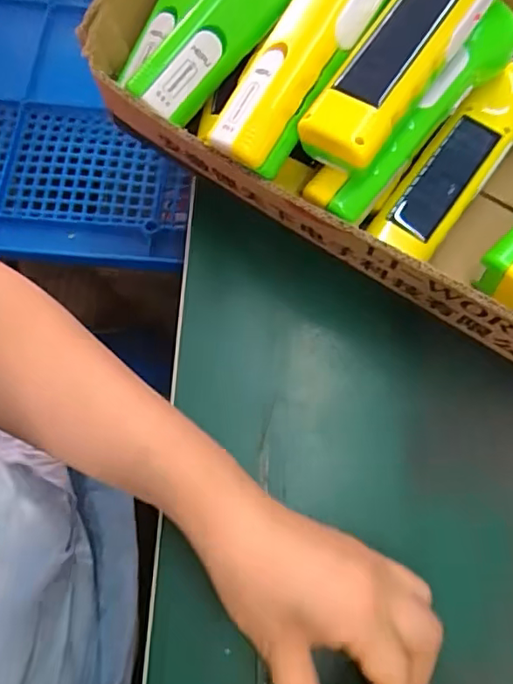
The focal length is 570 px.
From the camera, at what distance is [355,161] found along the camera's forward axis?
0.924 ft

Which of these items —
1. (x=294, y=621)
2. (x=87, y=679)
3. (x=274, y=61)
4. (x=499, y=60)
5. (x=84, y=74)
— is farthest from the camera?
(x=84, y=74)

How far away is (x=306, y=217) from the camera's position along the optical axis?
0.308 m

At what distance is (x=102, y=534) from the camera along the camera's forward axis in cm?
44.0

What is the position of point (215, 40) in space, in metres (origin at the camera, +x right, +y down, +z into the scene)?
(-0.024, -0.177, 0.322)

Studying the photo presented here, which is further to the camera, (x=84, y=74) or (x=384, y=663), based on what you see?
(x=84, y=74)

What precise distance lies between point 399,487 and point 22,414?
21.5 centimetres

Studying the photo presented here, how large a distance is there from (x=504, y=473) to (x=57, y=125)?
21.90 inches

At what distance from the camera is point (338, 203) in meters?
0.304

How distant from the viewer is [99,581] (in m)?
0.432

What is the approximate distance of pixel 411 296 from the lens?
0.332 m

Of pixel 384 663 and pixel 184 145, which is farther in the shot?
pixel 184 145

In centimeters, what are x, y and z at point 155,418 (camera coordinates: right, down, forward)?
(-5.0, 3.7, 28.2)

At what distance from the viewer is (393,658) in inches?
10.30

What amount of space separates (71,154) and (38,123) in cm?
5.3

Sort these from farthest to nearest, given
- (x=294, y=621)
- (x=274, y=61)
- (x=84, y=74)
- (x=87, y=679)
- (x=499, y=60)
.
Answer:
1. (x=84, y=74)
2. (x=87, y=679)
3. (x=499, y=60)
4. (x=274, y=61)
5. (x=294, y=621)

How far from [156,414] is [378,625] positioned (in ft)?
0.448

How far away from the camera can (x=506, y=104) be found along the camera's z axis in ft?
1.173

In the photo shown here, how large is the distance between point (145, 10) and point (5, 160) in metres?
0.322

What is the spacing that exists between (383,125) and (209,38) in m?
0.124

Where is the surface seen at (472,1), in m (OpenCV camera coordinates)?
(0.111, -0.176, 0.283)

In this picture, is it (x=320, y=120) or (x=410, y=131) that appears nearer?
(x=320, y=120)

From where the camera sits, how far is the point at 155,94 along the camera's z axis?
1.065 ft
